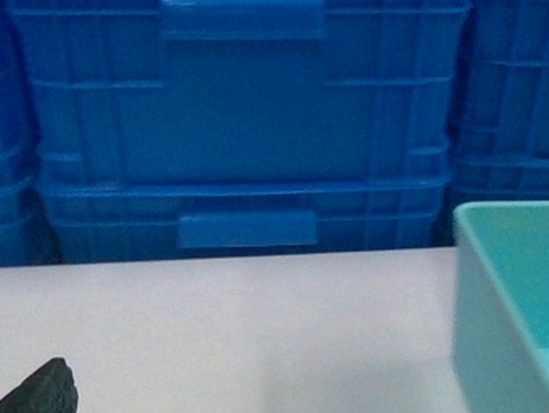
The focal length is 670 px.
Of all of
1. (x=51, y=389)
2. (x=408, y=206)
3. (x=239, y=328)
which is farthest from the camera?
(x=408, y=206)

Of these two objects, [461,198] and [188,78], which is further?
[461,198]

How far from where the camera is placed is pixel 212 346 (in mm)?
424

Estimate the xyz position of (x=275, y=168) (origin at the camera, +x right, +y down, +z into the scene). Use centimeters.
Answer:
(0.1, -2.8, 50.1)

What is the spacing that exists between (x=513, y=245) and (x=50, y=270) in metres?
0.331

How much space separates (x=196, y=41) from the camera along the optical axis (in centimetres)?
45.0

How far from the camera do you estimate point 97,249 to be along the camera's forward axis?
528 mm

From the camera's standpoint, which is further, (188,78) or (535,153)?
(535,153)

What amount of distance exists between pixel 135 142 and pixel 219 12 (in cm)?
11.8

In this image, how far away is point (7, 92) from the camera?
0.482 meters

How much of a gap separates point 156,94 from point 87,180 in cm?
8.8

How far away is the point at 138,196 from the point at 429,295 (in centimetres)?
22.5

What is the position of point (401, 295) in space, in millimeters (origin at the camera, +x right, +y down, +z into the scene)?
(90, 63, 466)

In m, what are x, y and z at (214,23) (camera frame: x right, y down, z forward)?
(-0.038, -0.117, 0.430)

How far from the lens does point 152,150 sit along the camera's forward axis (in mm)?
490

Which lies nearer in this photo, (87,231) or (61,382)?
(61,382)

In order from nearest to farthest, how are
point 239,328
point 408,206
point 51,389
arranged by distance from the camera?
point 51,389, point 239,328, point 408,206

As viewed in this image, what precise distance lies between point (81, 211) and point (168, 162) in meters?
0.079

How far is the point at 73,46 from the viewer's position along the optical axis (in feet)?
1.480

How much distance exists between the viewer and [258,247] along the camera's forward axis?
0.528 meters

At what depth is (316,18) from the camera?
433 mm

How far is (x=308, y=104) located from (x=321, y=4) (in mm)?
74

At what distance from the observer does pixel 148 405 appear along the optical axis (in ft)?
1.246
